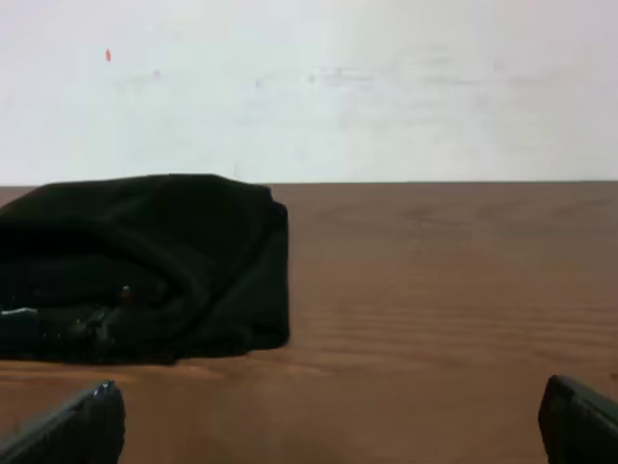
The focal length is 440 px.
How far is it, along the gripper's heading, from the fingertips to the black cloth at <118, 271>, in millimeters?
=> 218 mm
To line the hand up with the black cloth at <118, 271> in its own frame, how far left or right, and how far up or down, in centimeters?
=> 15.6 cm left / 9.3 cm down
